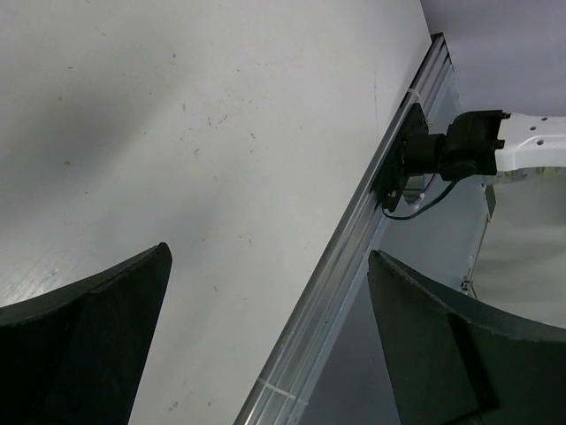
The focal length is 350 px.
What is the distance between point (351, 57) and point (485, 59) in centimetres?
37.9

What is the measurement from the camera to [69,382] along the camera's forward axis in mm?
81

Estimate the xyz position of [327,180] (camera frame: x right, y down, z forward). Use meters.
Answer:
(0.059, -0.044, 0.446)

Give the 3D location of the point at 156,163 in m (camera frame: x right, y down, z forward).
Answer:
(-0.102, -0.042, 0.281)

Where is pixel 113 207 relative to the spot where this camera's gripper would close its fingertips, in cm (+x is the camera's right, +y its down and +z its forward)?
(-12.1, -2.3, 11.0)

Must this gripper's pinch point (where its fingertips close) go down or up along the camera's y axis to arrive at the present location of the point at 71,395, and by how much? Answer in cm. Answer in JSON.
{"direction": "down", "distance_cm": 2.5}

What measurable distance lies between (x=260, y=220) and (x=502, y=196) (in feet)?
3.126

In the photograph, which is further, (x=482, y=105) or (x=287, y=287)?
(x=482, y=105)

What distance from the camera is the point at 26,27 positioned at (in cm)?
21.5

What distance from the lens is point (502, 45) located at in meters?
0.637

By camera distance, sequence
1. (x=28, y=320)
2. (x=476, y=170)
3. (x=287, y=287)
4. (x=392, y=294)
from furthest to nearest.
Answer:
1. (x=476, y=170)
2. (x=287, y=287)
3. (x=392, y=294)
4. (x=28, y=320)

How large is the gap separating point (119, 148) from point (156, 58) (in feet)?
0.259

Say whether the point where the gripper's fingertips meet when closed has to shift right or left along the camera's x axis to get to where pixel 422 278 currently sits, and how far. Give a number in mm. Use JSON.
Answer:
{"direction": "right", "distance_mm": 50}

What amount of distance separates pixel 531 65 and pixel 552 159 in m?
0.343

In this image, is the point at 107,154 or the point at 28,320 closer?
the point at 28,320

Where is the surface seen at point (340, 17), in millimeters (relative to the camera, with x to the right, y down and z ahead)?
(75, -254, 442)

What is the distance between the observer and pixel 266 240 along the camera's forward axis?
37.6 centimetres

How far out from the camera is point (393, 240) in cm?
58.3

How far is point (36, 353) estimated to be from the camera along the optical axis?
0.070 meters

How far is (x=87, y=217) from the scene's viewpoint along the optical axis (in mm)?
246

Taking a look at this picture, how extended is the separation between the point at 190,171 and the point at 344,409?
1.381 feet

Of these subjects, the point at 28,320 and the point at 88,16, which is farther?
the point at 88,16

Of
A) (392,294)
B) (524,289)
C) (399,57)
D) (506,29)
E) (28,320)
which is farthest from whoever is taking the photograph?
(524,289)

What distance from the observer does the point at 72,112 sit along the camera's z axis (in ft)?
0.772

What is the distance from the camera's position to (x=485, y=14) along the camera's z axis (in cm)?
61.0

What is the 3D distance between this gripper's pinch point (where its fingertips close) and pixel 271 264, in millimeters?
238

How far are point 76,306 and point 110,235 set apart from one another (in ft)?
0.631
